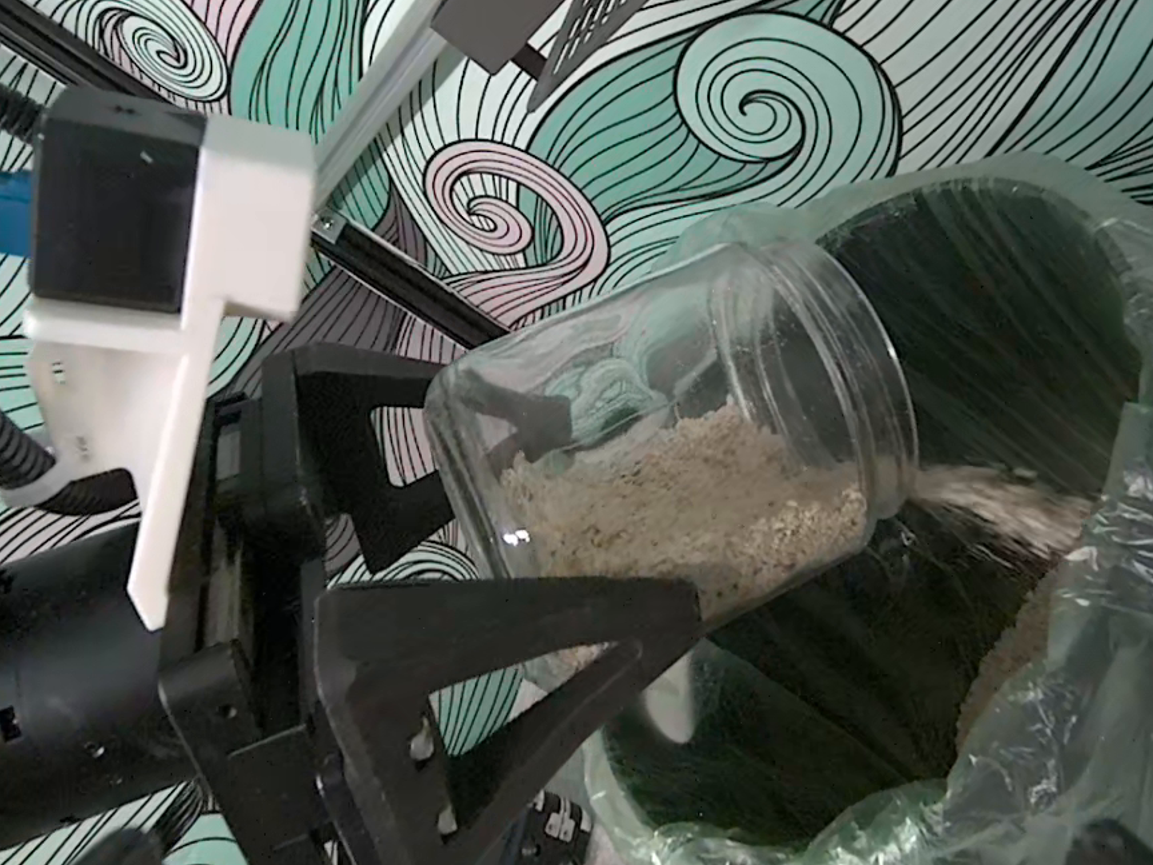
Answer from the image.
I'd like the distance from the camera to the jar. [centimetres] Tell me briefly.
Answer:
I'd estimate 21.6 cm.
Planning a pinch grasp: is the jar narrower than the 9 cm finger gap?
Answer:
no
